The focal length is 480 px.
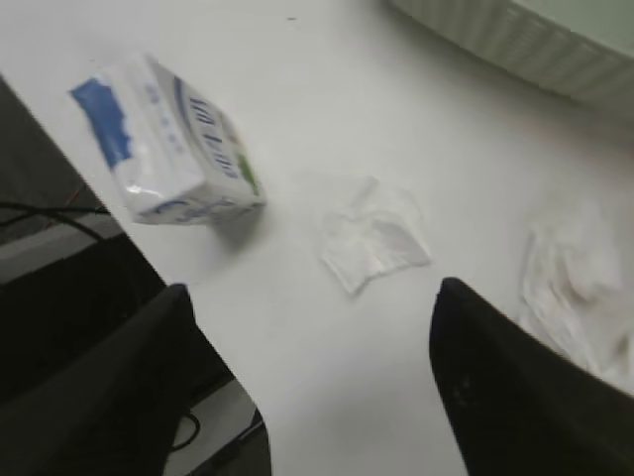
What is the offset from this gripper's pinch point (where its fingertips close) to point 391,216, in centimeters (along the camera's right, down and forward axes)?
(4.2, -2.7, 15.3)

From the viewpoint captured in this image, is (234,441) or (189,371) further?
(234,441)

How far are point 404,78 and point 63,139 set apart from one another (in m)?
0.230

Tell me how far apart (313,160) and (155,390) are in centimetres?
22.8

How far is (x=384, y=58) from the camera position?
31.0cm

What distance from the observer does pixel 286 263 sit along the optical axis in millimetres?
310

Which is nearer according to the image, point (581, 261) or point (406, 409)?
point (581, 261)

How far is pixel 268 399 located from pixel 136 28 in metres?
0.259

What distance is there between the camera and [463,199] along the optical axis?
299mm

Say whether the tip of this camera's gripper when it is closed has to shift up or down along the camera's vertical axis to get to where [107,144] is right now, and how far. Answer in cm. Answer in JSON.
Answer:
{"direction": "up", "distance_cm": 5.4}

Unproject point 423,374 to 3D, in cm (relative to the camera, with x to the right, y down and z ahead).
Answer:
(6.3, 9.3, 29.6)

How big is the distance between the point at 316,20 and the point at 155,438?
28.0 centimetres

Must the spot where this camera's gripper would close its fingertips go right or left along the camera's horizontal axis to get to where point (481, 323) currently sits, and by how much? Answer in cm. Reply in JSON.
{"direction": "right", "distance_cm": 3.3}

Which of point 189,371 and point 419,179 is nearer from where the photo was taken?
point 189,371

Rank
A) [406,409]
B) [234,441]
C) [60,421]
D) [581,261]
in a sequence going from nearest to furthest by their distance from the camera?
[60,421]
[581,261]
[406,409]
[234,441]

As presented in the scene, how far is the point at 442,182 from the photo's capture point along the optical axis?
30.1 cm

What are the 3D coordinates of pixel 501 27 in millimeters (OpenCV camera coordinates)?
(86, -90, 230)

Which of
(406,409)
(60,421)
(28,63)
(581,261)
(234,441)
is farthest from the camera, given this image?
(234,441)

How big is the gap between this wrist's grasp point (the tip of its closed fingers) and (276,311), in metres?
0.192

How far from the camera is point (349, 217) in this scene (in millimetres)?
287

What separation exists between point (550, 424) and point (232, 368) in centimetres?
26.7

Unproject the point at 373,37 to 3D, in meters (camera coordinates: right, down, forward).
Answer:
(0.035, -0.116, 0.311)

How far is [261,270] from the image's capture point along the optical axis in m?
0.311

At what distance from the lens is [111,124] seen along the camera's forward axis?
185mm

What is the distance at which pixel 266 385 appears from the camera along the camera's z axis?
30.7cm

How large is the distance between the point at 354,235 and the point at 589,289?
0.418 feet

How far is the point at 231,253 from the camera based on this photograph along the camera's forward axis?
314 millimetres
